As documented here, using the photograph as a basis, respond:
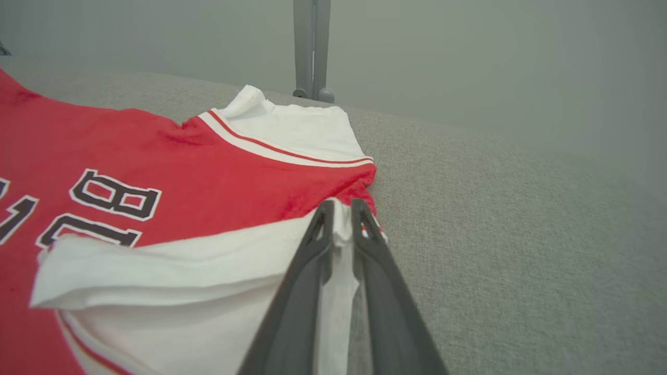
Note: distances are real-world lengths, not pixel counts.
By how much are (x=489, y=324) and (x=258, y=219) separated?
14.4 cm

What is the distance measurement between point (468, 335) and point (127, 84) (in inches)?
15.73

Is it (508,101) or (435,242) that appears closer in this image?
(435,242)

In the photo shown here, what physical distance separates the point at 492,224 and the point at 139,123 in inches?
11.67

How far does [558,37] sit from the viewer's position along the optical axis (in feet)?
1.36

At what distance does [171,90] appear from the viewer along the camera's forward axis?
0.29 meters

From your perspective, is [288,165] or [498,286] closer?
[498,286]

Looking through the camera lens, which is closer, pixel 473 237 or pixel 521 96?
pixel 473 237

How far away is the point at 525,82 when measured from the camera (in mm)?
474

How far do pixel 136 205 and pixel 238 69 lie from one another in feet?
1.67

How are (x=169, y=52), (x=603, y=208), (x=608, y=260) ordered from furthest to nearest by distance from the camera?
(x=169, y=52) > (x=603, y=208) > (x=608, y=260)

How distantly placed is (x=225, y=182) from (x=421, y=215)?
0.14 meters

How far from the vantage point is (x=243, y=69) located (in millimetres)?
577

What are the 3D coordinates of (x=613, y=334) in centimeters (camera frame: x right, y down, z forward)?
(16.5, 8.7, 13.9)

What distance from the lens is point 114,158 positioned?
0.619ft

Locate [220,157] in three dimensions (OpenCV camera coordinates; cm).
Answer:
(-8.7, -2.3, 19.9)

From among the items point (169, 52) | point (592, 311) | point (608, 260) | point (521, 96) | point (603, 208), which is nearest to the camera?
point (592, 311)

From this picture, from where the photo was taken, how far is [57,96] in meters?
0.26

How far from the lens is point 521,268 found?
16.3 cm

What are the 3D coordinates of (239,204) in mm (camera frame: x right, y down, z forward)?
(-62, 12, 169)

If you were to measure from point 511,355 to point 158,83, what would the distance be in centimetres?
40.3

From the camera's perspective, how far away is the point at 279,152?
0.673 feet

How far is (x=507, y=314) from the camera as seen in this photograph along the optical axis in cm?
14.1
